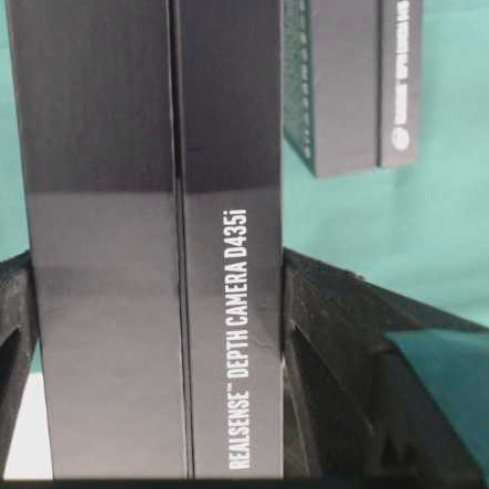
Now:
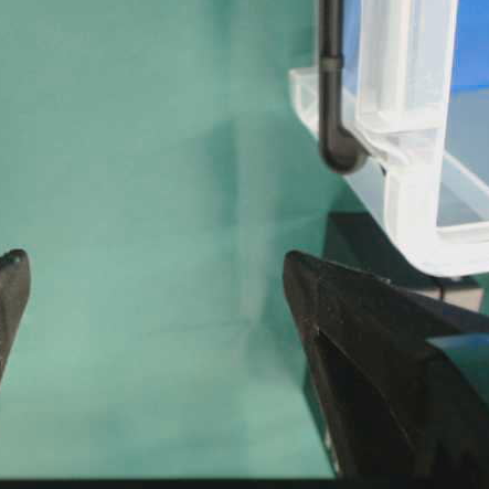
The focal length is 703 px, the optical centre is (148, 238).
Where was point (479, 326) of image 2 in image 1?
on the gripper
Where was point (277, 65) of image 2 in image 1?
out of view
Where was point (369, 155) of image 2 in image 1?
out of view
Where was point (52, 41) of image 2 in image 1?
out of view
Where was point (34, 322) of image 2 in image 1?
out of view
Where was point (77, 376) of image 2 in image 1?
out of view
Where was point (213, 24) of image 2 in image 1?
out of view
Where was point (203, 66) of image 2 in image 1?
out of view
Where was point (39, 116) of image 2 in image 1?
out of view
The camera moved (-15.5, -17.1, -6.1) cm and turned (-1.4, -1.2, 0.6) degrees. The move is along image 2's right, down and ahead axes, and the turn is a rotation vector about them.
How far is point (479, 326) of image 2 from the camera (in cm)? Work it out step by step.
Match in image 1: it moves with the camera, so can't triangulate
Estimated depth: about 10.8 cm
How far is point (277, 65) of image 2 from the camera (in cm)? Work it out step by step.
Match in image 1: out of view, so can't triangulate
Estimated depth: about 38.0 cm
